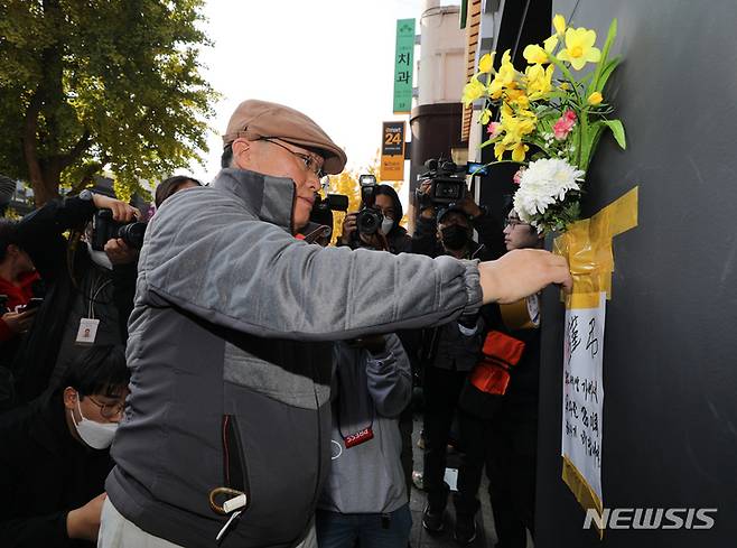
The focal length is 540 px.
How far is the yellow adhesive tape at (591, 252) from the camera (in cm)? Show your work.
Opposite edges: (637, 187), (566, 302)
Physical span: about 37.8 cm
Apparent span = sqrt((637 - 566)^2 + (302 - 187)^2) = 135 px
Distance from the camera = focal length * physical span / apparent span = 540 * 37.8 / 135 = 151.2 cm
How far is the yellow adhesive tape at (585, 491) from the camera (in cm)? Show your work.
Opposite edges: (562, 459), (603, 523)
Physical span: about 22.0 cm
Apparent span = sqrt((603 - 562)^2 + (523 - 459)^2) = 76 px
Distance from the camera = focal length * physical span / apparent span = 540 * 22.0 / 76 = 156.3 cm
